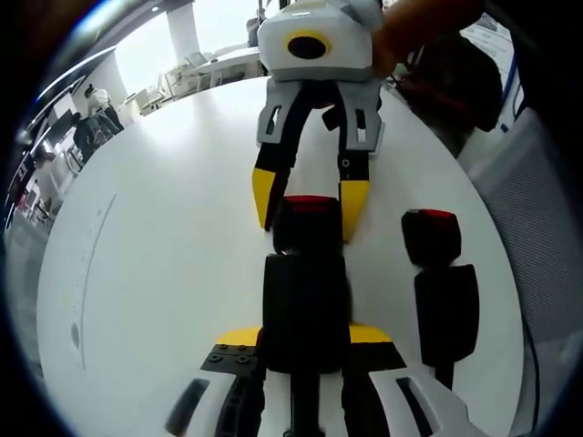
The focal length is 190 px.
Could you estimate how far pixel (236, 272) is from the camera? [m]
0.142 metres, roughly.

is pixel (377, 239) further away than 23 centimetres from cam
nope

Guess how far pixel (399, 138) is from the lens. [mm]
Maybe 229 millimetres.

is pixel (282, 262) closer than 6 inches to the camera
yep

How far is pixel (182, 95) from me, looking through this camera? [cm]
That's 238.2 centimetres.

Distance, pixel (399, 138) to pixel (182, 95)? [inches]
It's about 157.7 inches.

